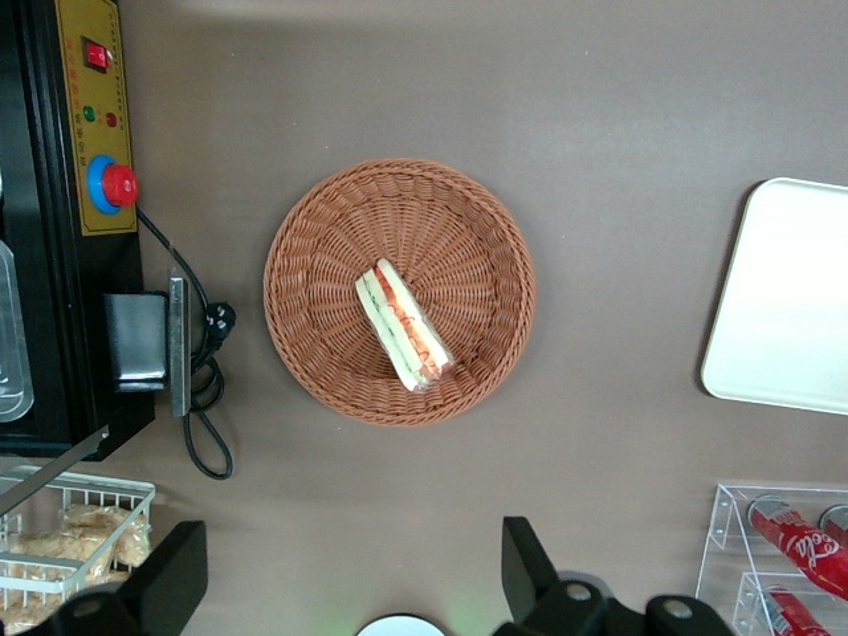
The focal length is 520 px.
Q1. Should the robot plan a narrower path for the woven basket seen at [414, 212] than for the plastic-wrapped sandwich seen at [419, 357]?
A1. no

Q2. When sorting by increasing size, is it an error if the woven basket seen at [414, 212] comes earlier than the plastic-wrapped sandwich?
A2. yes

